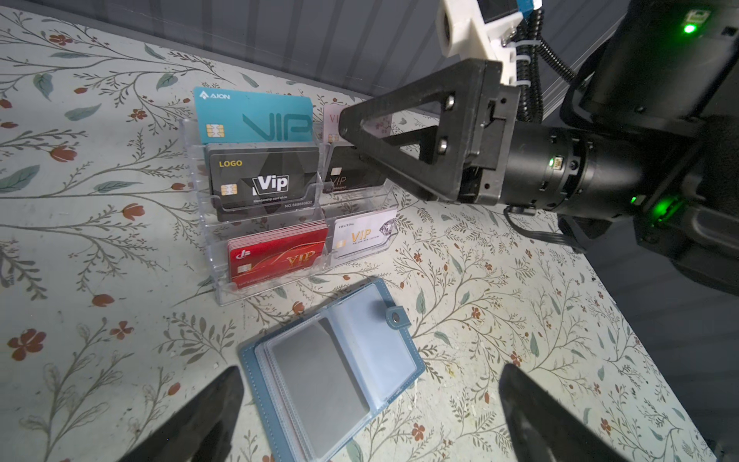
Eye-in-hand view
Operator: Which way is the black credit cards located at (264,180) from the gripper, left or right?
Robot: Left
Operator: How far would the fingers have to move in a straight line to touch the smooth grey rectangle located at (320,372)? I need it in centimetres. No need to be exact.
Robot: 15 centimetres
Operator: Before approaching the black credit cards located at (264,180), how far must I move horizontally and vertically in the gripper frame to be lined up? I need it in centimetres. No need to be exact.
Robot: 8 centimetres left / 3 centimetres up
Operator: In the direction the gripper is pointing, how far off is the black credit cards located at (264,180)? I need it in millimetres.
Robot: 149 millimetres
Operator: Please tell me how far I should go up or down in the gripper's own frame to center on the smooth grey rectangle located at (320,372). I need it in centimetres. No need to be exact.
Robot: 11 centimetres down
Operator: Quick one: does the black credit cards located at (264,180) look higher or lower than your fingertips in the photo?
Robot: Higher
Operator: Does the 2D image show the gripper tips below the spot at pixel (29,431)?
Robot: No
